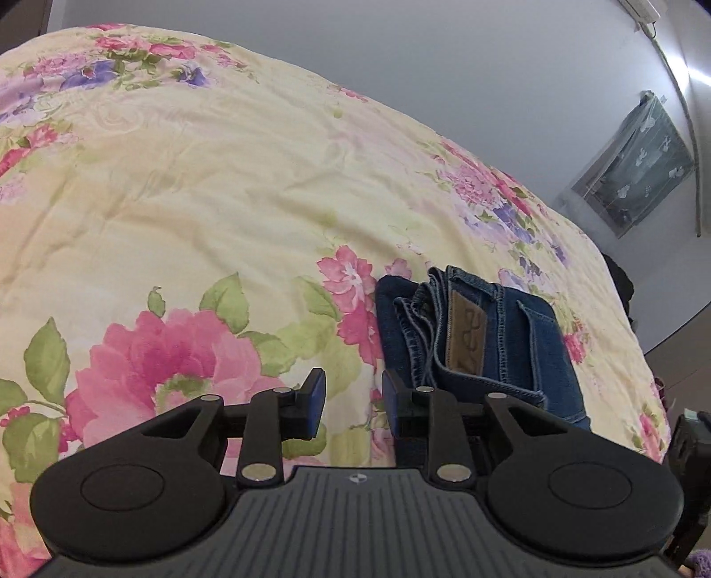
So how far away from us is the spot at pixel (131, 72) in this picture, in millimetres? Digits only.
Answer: 336
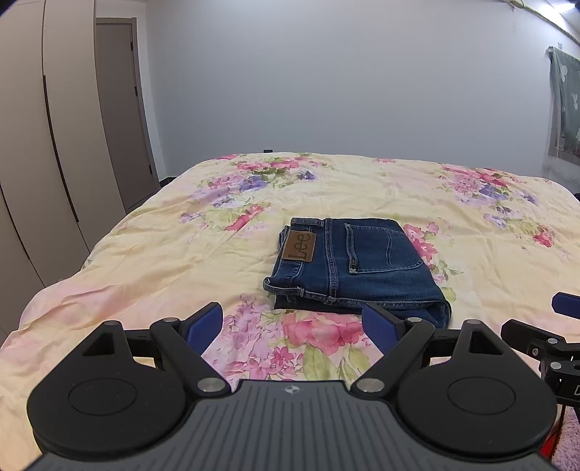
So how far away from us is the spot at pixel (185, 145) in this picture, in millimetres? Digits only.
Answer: 2646
